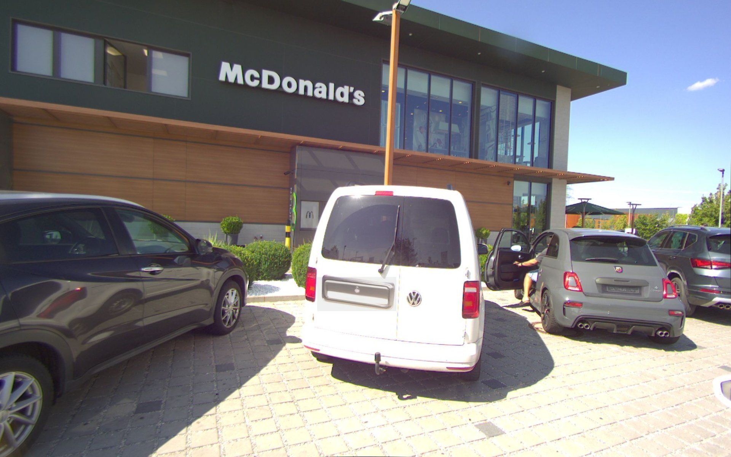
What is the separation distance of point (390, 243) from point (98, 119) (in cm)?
1236

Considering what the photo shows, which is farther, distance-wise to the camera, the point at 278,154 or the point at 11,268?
the point at 278,154

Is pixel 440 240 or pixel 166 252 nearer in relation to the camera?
pixel 440 240

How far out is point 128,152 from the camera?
12.1 metres

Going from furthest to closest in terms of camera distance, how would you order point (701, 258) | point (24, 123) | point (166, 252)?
point (24, 123), point (701, 258), point (166, 252)

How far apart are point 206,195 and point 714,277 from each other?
44.4 ft

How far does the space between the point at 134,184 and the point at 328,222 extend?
11.5 meters

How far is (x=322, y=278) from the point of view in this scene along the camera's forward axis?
134 inches

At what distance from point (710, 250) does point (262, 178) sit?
1252 cm

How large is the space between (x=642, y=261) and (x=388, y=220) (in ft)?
12.5

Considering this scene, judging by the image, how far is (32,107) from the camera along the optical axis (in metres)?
10.3

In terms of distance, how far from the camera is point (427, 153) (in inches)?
590

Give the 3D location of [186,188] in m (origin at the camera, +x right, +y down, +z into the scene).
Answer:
(-6.25, -1.41, 12.91)

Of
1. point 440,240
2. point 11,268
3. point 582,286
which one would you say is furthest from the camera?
point 582,286

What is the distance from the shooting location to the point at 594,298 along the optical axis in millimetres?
4951

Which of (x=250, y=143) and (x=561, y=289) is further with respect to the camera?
(x=250, y=143)

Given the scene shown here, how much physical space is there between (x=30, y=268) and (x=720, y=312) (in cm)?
991

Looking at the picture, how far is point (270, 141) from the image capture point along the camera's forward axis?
13938 millimetres

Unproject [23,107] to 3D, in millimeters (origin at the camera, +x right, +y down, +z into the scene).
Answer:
(-9535, -3278, 10376)

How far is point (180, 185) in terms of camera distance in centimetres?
1283

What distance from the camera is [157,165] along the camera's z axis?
41.1 feet

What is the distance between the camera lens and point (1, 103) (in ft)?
32.9

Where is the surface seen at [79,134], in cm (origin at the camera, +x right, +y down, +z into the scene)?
(-894, -287, 1161)
